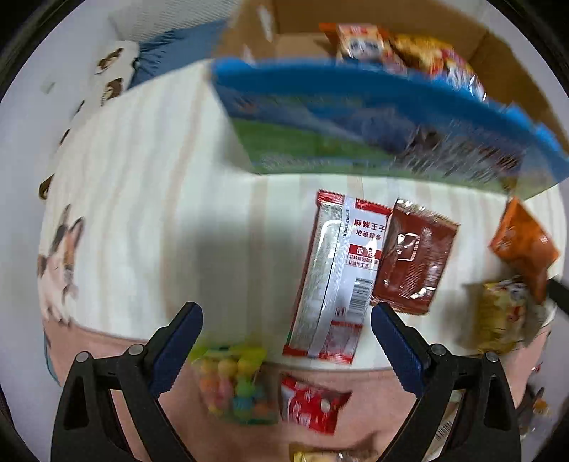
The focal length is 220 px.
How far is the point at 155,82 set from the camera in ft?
0.63

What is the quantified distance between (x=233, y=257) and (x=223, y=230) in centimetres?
2.3

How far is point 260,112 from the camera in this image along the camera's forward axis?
9.2 centimetres

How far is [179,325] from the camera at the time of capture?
0.08m

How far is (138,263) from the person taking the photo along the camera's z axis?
16.6 centimetres

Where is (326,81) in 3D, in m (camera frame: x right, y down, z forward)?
(0.017, -0.065, 0.069)

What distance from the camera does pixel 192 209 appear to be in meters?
0.17

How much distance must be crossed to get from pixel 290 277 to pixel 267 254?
0.95 inches

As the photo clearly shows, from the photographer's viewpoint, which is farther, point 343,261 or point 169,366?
point 343,261

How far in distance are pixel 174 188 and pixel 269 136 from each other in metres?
0.11

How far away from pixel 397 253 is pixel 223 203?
143 mm

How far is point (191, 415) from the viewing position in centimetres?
15.7

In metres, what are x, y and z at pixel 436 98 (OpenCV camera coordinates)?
(0.066, -0.063, 0.062)

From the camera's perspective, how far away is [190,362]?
6.51 inches

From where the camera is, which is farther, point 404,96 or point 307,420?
point 307,420

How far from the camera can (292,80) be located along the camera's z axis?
70mm

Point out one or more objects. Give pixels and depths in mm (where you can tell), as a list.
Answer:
- brown sachet [416,256]: 151 mm
- panda snack bag [359,39]
- cardboard box [373,117]: 87 mm
- small red pack [309,405]: 149 mm
- striped cream blanket [149,185]: 176 mm
- candy pack [235,380]: 155 mm

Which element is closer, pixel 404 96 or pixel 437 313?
pixel 404 96
